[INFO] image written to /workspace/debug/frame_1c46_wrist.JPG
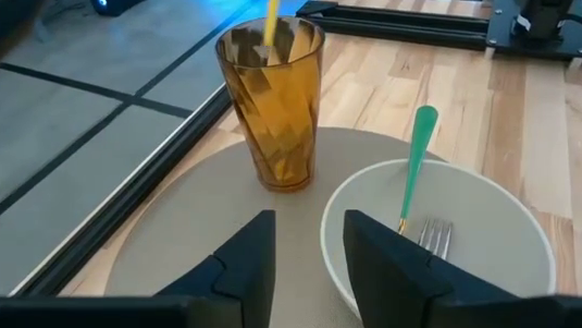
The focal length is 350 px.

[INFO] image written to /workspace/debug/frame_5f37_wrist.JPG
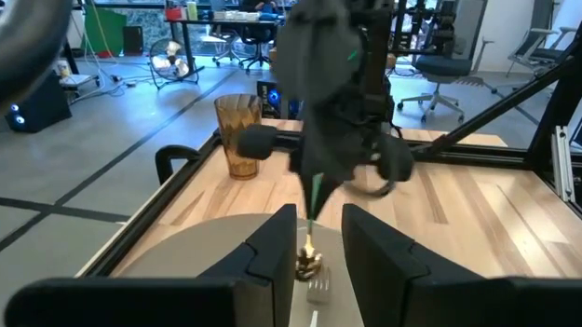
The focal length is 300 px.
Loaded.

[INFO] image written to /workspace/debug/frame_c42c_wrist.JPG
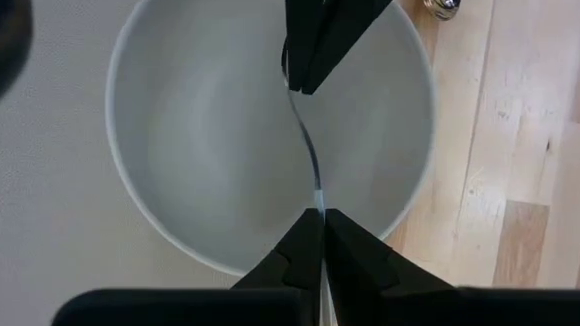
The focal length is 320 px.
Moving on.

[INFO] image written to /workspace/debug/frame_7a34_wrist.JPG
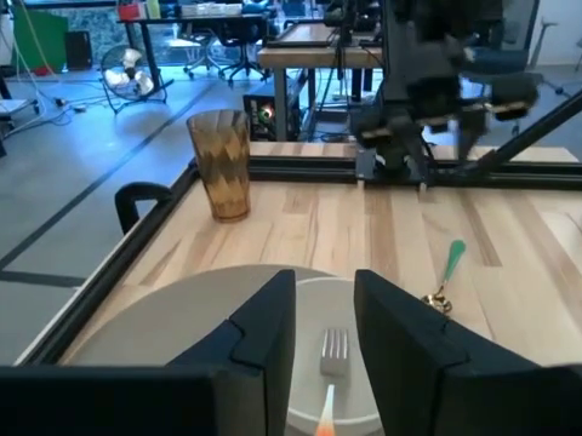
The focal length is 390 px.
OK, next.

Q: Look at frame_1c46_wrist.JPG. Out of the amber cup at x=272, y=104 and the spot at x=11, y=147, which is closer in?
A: the amber cup at x=272, y=104
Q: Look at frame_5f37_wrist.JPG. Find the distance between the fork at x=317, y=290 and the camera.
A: 38.4 cm
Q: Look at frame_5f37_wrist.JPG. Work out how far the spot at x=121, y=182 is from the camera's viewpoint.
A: 209.2 cm
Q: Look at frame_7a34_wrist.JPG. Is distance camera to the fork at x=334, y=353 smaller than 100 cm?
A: yes
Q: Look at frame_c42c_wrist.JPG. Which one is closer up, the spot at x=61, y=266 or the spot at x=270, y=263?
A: the spot at x=270, y=263
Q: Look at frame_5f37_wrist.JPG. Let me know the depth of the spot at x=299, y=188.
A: 60.0 cm
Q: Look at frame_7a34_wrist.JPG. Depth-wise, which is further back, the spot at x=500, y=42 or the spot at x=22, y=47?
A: the spot at x=22, y=47
